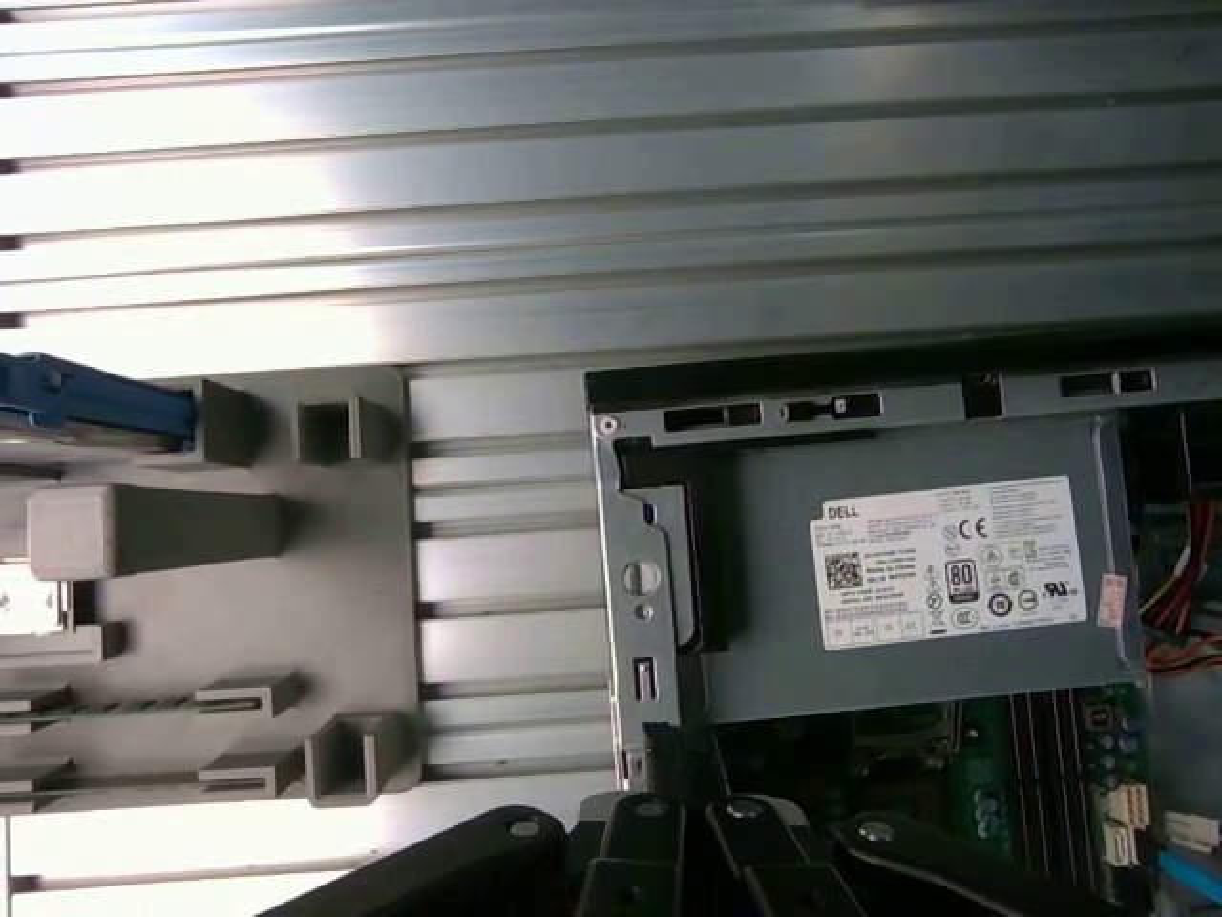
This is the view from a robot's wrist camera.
The true width of the power supply near (917, 575) is 7.8 centimetres.
The Euclidean distance from the grey slotted holder near (247, 575) to the power supply near (917, 575) measures 30.4 centimetres.
Taking its longest dimension, the power supply near (917, 575) measures about 11.6 centimetres.
Relative to the camera, the power supply near (917, 575) sits at a depth of 21.6 centimetres.
